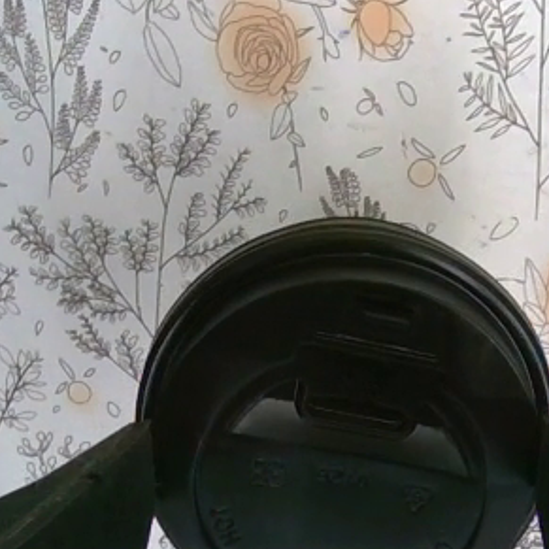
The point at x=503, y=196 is 0.0 inches above the tabletop.
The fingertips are 4.6 inches off the tabletop.
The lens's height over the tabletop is 9.9 inches.
